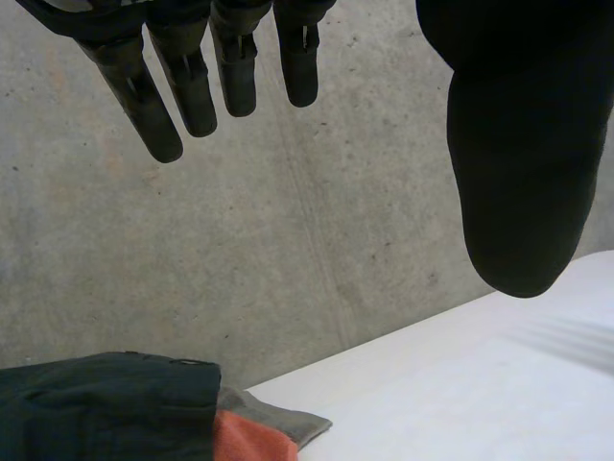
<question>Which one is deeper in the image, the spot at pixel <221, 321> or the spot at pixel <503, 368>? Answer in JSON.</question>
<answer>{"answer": "spot at pixel <221, 321>"}</answer>
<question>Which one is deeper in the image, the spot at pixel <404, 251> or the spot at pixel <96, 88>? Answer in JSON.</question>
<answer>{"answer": "spot at pixel <404, 251>"}</answer>
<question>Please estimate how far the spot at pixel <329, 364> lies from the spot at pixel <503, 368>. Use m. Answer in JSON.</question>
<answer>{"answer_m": 0.289}</answer>
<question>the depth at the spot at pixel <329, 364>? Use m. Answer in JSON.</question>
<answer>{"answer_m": 0.667}</answer>
